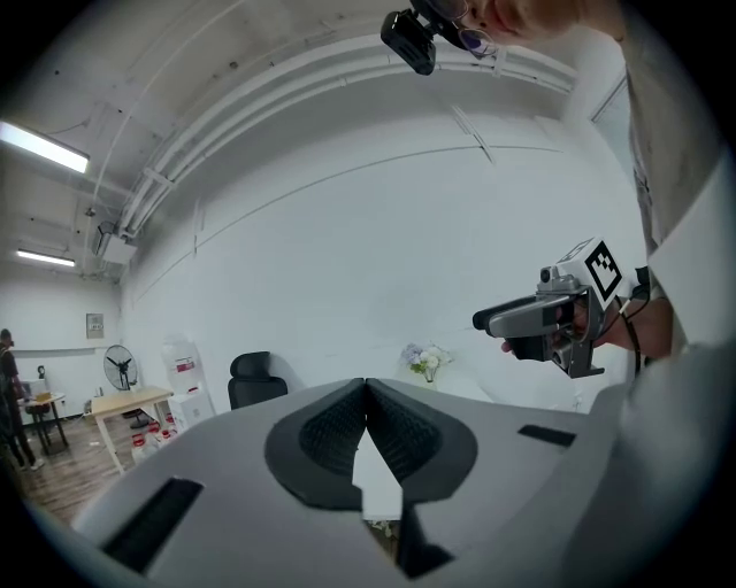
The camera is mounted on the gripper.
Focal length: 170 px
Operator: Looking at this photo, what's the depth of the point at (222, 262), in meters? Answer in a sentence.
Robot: The range from the camera to the point at (222, 262) is 1.089 metres.
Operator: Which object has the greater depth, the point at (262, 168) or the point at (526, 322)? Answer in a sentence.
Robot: In terms of distance to the camera, between the point at (262, 168) and the point at (526, 322) the larger belongs to the point at (262, 168).
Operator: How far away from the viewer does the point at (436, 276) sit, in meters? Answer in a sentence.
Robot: The point at (436, 276) lies at roughly 0.815 metres from the camera.
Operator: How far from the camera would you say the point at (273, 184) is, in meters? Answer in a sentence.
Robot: The distance from the camera to the point at (273, 184) is 1.049 metres.
